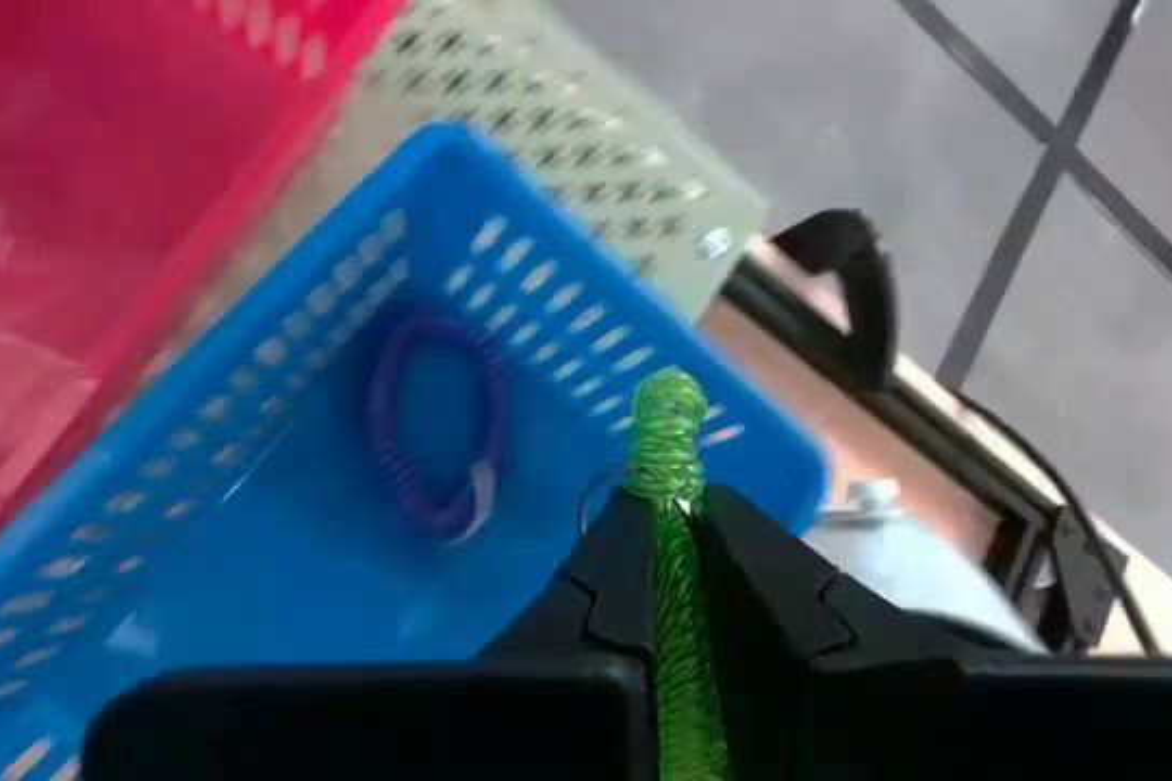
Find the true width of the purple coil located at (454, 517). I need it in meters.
About 0.032 m.
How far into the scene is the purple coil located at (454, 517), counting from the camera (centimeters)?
About 16.9 cm.
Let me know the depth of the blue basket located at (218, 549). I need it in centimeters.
About 15.3 cm.
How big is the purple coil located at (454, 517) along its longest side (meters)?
About 0.053 m.
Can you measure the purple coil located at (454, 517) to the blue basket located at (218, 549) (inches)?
About 2.0 in.
